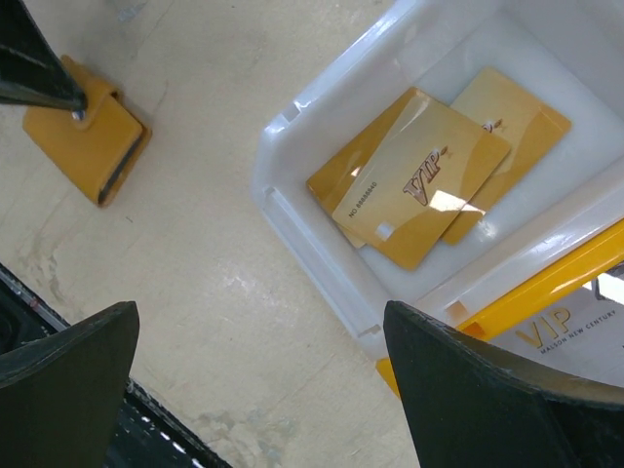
Do you disagree or agree: the gripper isn't to the left of the pale VIP card at column 594, row 332 in the wrist camera image. Return JSON.

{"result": "disagree"}

Because of the card holder at column 87, row 141, which side of the frame is the safe lane, right or left? Return JSON.

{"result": "right"}

